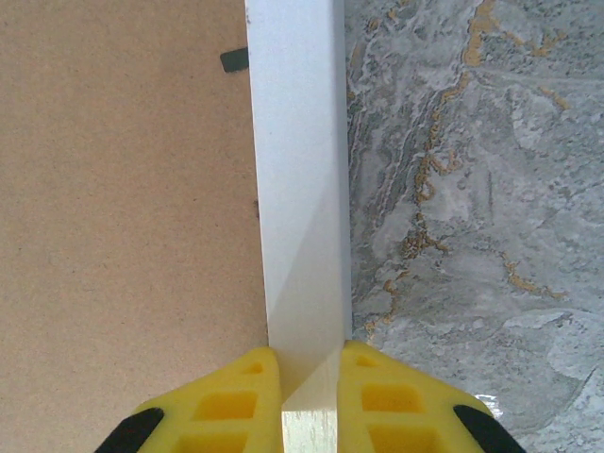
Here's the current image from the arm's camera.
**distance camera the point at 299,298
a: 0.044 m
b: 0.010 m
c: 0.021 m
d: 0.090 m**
d

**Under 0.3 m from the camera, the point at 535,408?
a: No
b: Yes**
b

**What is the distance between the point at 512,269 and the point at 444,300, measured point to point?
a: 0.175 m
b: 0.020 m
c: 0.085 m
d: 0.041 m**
b

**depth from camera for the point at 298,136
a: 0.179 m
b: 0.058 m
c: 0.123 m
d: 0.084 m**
d

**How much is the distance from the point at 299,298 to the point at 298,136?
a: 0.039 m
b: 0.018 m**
a

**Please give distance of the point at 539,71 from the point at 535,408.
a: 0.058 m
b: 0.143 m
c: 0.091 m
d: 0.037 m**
c

